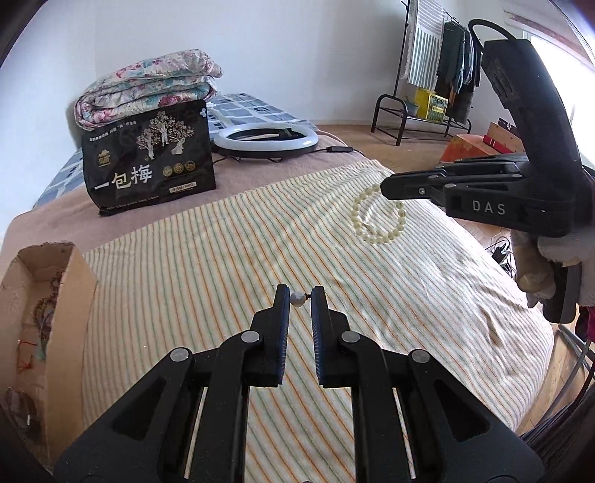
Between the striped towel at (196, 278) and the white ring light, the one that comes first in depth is the striped towel.
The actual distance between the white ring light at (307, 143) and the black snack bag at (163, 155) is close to thirty centimetres.
